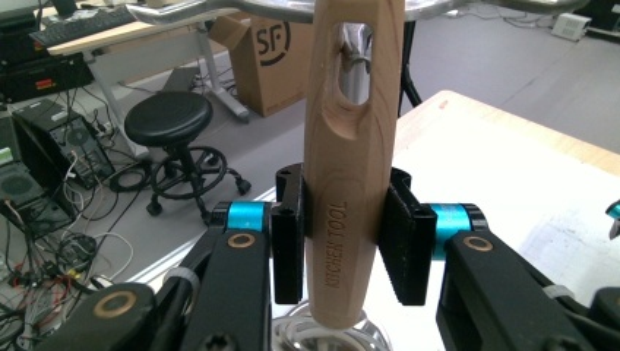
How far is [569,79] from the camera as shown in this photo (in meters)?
2.04

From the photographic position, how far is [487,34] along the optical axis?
8.649 ft

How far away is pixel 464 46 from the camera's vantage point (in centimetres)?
248.8

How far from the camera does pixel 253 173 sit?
155.0 cm

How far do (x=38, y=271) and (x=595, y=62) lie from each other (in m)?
3.38

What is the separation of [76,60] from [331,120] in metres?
2.43

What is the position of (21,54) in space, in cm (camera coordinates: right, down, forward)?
(-160.5, -67.0, 175.1)

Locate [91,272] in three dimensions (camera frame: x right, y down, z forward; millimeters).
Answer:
(-829, 368, 1191)

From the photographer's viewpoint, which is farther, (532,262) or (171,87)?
(171,87)

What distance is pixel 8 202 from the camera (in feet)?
3.81

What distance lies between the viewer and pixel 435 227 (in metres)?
0.08

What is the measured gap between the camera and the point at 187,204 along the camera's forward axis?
4.655 ft

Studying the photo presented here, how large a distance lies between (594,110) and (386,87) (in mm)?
2374

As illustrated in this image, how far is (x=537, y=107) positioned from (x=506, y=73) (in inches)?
16.58

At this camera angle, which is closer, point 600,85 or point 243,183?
point 243,183

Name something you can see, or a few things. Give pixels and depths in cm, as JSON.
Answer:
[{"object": "handle", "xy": [350, 182], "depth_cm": 9.0}]

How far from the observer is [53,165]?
1.40 m

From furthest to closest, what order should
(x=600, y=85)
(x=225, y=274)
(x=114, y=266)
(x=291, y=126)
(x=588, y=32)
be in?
(x=588, y=32) > (x=600, y=85) > (x=291, y=126) > (x=114, y=266) > (x=225, y=274)
